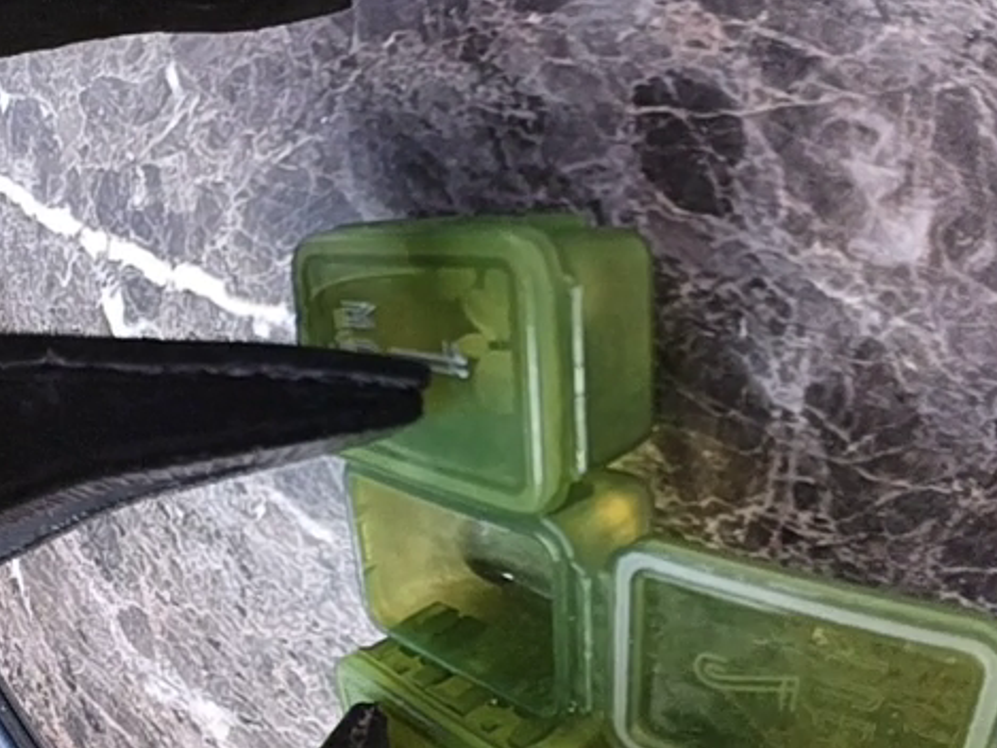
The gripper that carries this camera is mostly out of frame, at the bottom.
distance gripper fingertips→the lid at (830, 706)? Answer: Roughly 5.1 centimeters.
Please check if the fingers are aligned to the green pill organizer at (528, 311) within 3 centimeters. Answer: No.
